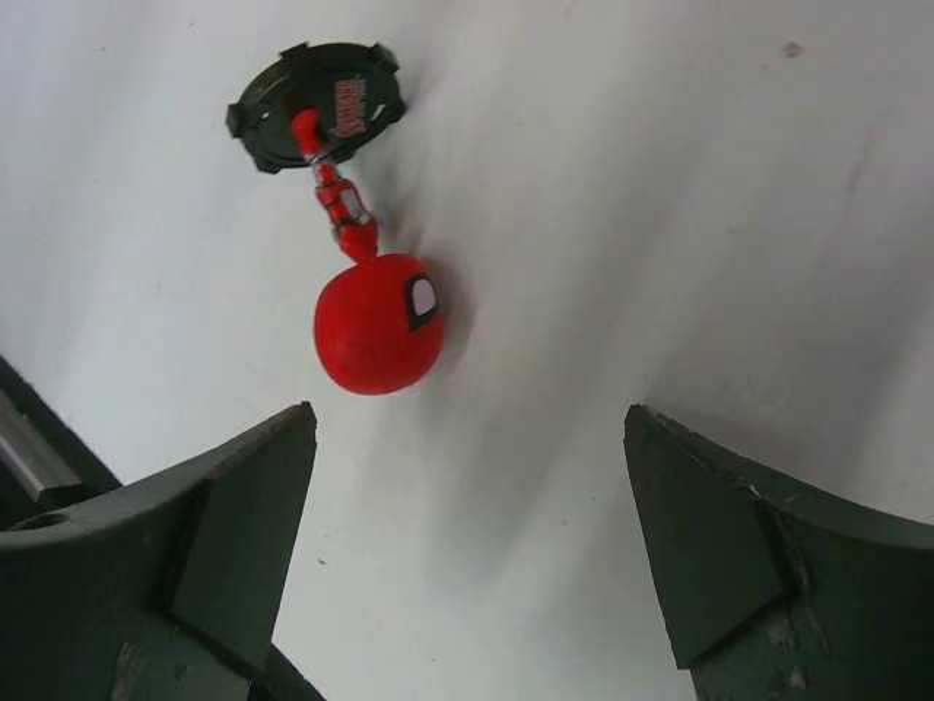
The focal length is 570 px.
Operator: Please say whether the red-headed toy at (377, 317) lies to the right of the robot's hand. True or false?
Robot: false
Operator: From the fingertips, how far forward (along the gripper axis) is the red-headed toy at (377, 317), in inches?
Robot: about 1.2 in
